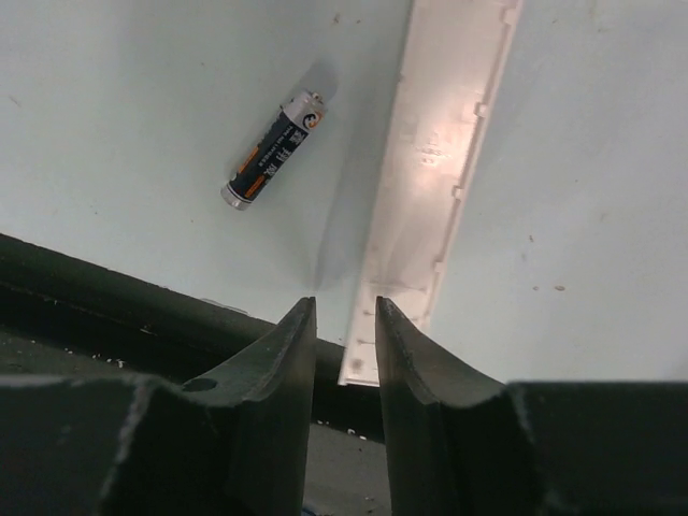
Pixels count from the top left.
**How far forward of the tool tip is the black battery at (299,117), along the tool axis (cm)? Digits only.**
3.2

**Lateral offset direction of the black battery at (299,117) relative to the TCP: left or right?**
left

